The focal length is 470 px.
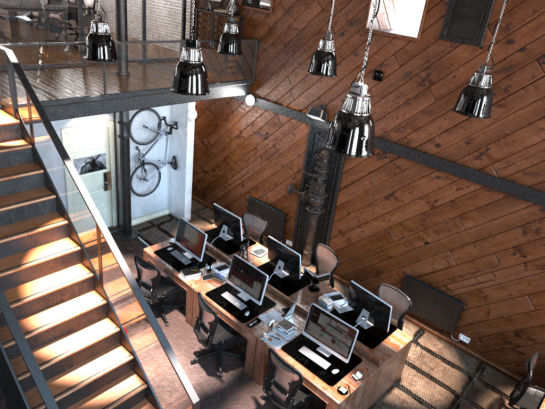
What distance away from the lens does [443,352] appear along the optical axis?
751 centimetres

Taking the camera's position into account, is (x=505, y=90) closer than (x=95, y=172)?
Yes

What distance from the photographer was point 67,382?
481 centimetres

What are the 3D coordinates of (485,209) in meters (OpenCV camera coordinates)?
(3.08, 0.07, 6.81)

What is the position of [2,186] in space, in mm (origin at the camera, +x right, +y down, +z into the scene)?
(-3025, -206, 5286)

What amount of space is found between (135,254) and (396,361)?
5136 millimetres

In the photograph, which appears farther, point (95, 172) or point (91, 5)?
point (95, 172)

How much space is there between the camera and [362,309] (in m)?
6.67

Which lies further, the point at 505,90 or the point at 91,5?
the point at 91,5

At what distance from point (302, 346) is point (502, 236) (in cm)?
327

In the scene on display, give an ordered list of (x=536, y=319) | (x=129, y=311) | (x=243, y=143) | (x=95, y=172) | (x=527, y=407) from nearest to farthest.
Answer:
(x=129, y=311), (x=527, y=407), (x=536, y=319), (x=95, y=172), (x=243, y=143)

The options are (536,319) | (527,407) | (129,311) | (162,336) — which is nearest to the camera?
(162,336)

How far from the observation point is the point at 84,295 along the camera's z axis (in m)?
5.35

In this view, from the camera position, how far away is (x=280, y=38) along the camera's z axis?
27.8 feet

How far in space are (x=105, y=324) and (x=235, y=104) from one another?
5.64 m

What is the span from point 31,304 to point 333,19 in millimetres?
6010

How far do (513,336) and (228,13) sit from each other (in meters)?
7.26

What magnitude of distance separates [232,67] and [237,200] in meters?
3.01

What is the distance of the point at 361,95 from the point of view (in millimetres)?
3852

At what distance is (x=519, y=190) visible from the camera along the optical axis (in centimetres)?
639

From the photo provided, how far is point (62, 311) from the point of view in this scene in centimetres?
507

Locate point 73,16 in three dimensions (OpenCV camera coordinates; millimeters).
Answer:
(-3380, -3190, 8024)

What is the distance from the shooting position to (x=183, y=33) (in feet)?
32.1
